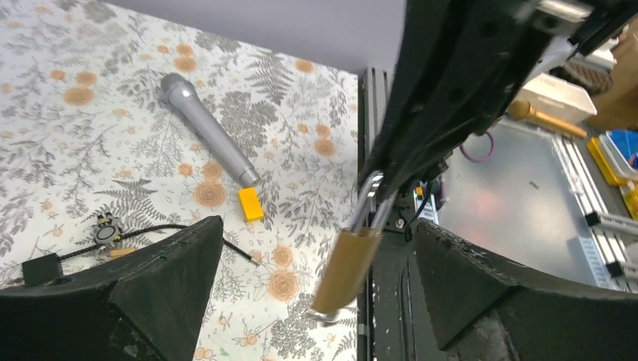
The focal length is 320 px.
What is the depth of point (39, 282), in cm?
35.2
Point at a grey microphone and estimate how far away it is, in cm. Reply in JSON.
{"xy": [178, 94], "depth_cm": 51.4}
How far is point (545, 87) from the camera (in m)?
0.84
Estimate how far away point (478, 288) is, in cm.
8.9
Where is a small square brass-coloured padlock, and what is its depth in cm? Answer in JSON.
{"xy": [357, 244], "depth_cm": 18.8}
